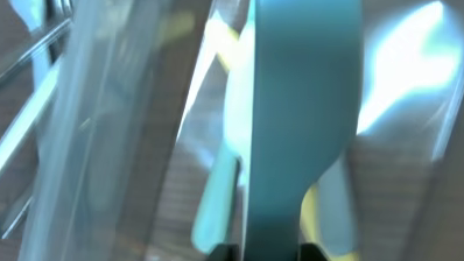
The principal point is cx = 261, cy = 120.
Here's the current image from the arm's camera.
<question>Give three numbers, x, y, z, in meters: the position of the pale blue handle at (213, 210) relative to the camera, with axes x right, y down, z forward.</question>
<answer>(-0.031, 0.059, 0.249)</answer>
